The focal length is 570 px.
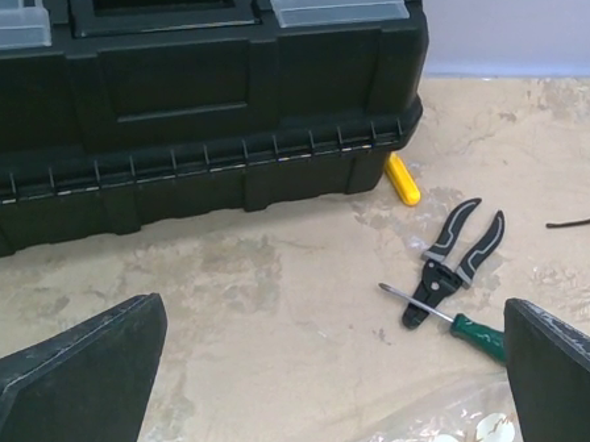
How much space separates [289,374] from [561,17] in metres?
0.545

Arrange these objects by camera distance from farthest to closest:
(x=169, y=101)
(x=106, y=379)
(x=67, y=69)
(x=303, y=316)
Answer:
1. (x=303, y=316)
2. (x=169, y=101)
3. (x=67, y=69)
4. (x=106, y=379)

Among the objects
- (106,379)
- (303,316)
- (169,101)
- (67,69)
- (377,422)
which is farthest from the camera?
(303,316)

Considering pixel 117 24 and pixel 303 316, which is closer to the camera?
pixel 117 24

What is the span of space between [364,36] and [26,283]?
1.142 feet

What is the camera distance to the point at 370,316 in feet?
1.689

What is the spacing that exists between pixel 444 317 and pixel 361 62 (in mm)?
242

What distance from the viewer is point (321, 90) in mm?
452

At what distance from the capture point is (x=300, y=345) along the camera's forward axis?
0.495 meters

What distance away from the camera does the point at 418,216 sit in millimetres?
583

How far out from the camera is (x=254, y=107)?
44.2 centimetres

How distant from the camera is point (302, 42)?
0.413 metres

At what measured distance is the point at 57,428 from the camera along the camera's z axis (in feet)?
0.329

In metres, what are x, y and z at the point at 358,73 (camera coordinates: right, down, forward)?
(0.051, -0.118, 0.447)

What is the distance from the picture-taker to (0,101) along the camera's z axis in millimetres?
387

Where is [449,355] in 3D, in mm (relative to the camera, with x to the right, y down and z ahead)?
(140, 121, 499)

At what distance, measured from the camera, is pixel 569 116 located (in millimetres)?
694

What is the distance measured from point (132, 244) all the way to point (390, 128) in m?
0.257

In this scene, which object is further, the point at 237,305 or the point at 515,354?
the point at 237,305

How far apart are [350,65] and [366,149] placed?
0.081m

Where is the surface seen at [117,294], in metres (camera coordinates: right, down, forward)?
(-0.150, 0.063, 0.509)

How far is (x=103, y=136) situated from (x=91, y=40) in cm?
7.0

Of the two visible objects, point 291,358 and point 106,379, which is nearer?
point 106,379
